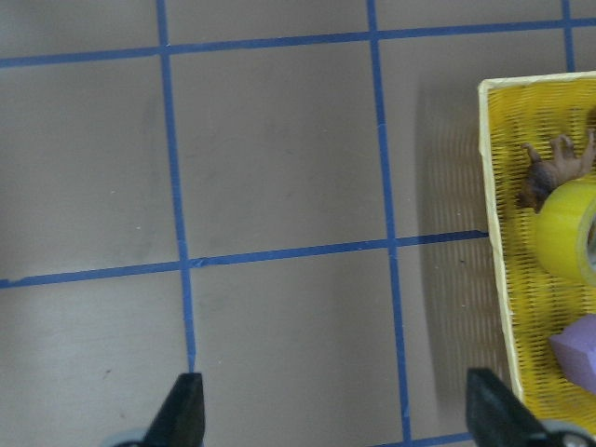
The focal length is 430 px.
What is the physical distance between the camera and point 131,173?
480 mm

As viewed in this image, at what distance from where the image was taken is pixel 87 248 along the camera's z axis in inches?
18.87

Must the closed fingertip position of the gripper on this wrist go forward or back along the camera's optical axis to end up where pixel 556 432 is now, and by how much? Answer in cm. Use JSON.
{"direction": "back", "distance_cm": 5.5}

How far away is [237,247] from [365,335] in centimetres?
18.1

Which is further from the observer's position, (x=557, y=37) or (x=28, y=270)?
(x=557, y=37)

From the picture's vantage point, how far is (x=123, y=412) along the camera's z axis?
19.17 inches

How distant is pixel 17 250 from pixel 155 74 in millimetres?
246

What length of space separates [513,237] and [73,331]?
0.513 meters

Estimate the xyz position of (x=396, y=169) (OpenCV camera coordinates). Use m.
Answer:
(0.111, -0.062, 0.501)

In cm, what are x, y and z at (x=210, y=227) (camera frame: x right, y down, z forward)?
(-10.0, 0.5, 48.8)

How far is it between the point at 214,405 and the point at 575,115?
54.0 centimetres

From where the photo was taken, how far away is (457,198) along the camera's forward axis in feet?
1.662

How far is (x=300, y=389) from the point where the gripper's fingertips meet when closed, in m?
0.366

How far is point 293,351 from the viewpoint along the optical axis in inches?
19.63

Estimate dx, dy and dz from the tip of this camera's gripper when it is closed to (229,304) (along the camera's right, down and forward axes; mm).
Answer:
(-92, 35, 332)

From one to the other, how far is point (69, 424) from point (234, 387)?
18.7 centimetres

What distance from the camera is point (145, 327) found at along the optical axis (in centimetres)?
48.6

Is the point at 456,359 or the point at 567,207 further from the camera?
the point at 456,359

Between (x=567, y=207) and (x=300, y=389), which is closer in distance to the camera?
(x=567, y=207)

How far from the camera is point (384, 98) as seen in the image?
0.498 metres

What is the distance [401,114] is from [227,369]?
354mm

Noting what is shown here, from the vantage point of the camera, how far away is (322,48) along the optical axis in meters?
0.492

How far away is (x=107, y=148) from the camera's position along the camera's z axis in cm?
47.8

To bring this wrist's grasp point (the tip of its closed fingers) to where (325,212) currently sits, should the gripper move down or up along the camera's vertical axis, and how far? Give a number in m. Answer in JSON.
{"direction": "up", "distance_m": 0.070}

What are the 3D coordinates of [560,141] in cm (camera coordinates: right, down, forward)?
(29.3, -9.3, 48.6)
